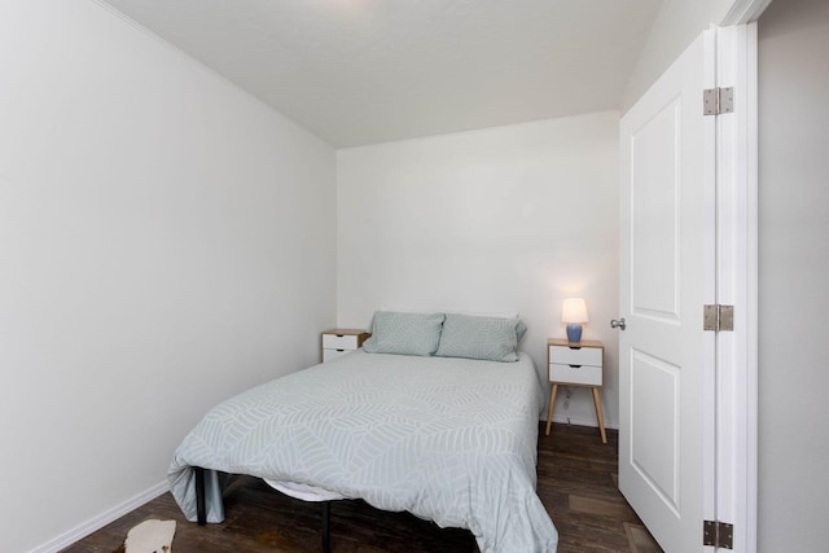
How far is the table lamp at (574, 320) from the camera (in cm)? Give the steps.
Edge pixels: (574, 297), (574, 343)
True size ≈ 36.2 cm
Apparent size = 343 − 297 = 46 px
Focal length ≈ 360 px
Depth = focal length × true size ÷ apparent size = 360 × 36.2 ÷ 46 = 283.3 cm
